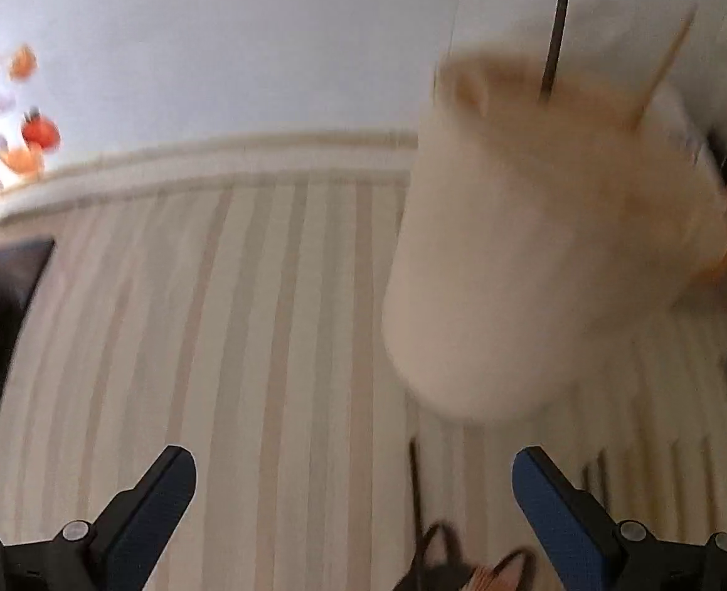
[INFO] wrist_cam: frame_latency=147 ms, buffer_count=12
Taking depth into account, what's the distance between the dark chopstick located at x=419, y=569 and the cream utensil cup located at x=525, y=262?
20 centimeters

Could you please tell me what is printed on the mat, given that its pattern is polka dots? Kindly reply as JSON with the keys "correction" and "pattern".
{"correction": "The mat does not have a polka dot pattern.", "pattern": "stripes"}

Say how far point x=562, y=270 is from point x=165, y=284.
30 centimeters

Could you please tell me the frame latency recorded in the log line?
147 ms

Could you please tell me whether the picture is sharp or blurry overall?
Somewhat blurry

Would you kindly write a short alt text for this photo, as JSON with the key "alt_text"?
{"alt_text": "A pale cup holding thin sticks, seen between two gripper fingers above a table covering."}

